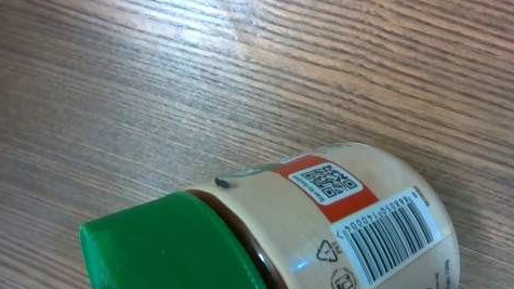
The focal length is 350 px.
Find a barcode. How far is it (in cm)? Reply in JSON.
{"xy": [384, 234], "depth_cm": 8.9}
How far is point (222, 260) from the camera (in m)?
0.073
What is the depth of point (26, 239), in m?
0.190
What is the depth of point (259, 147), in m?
0.146
